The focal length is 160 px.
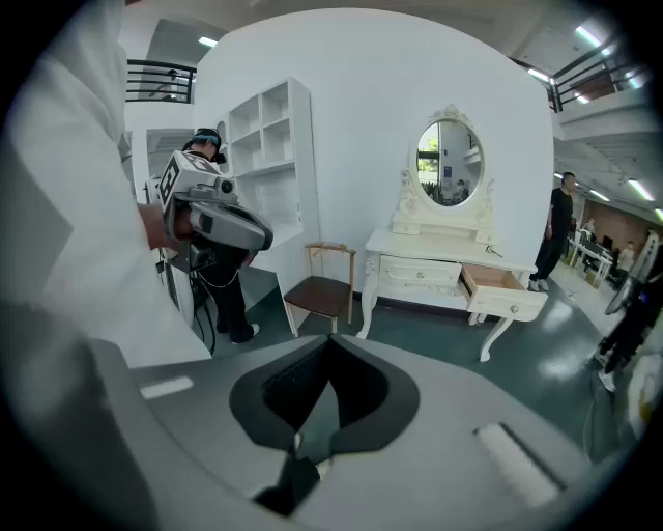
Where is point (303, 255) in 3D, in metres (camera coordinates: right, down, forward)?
(-0.227, -0.055, 1.271)

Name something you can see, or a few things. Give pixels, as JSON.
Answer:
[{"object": "mirror", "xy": [449, 162]}]

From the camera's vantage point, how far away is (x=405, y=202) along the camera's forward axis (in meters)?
1.02

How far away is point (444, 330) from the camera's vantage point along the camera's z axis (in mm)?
1136

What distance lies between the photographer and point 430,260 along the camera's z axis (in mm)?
711

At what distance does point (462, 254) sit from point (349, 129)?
117.2 cm

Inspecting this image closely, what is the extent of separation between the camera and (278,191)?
1.49 metres

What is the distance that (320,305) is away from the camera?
988 millimetres

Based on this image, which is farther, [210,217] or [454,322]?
[454,322]

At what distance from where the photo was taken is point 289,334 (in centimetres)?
127.5

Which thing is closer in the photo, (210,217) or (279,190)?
(210,217)

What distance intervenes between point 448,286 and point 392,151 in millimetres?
975

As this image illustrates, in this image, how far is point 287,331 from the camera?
4.282 ft

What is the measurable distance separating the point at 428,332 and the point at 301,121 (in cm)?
199.9

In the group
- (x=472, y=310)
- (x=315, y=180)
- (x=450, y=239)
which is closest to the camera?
(x=472, y=310)

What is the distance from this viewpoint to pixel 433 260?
0.71m

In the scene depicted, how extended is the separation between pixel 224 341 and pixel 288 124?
1.94 m

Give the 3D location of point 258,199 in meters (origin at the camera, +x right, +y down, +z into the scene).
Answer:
(-0.827, -0.719, 1.637)
